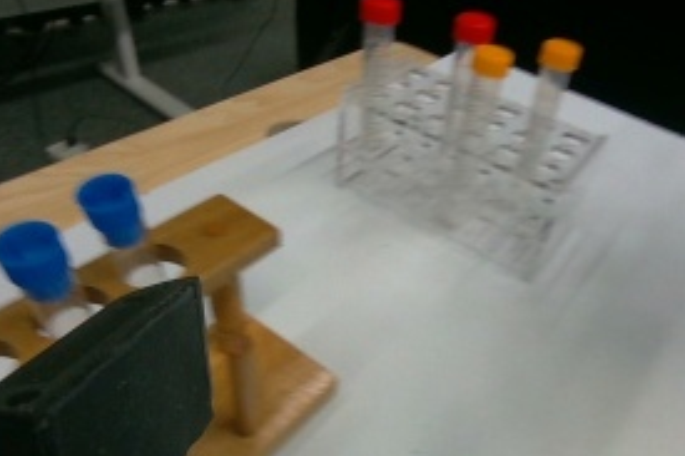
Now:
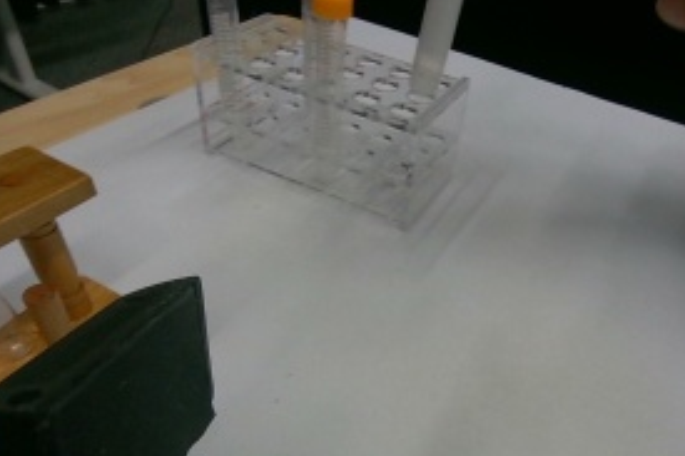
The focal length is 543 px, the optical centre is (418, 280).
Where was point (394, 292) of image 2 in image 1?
[521, 347]
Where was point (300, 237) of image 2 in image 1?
[428, 281]
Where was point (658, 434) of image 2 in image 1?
out of view
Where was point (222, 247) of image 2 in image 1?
[356, 285]
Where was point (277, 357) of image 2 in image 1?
[413, 405]
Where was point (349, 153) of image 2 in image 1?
[484, 202]
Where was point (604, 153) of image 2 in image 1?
out of view
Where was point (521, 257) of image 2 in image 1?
[644, 320]
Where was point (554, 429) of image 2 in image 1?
out of view
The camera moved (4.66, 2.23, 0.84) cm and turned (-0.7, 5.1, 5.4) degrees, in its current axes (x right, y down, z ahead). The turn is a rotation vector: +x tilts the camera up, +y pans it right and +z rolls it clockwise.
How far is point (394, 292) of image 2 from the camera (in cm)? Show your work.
Match in image 1: (521, 347)
Lens distortion: small
With the camera's turn undone = (521, 347) rotated by (0.7, -5.1, -5.4) degrees = (477, 332)
Parallax in x = 477 - 394 = 83 px
Pixels from centre = 477 - 418 = 59 px
Depth = (focal length * move right - pixels from centre * move ahead) / parallax = (543 * 4.66 - 59 * 0.84) / 83 = (2530.38 - 49.56) / 83 = 2480.82 / 83 = 29.9 cm
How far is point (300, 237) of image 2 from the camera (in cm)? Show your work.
Match in image 1: (428, 281)
Lens distortion: small
With the camera's turn undone = (428, 281) rotated by (0.7, -5.1, -5.4) degrees = (379, 276)
Parallax in x = 379 - 300 = 79 px
Pixels from centre = 379 - 418 = -39 px
Depth = (focal length * move right - pixels from centre * move ahead) / parallax = (543 * 4.66 - (-39) * 0.84) / 79 = (2530.38 - (-32.76)) / 79 = 2563.14 / 79 = 32.4 cm
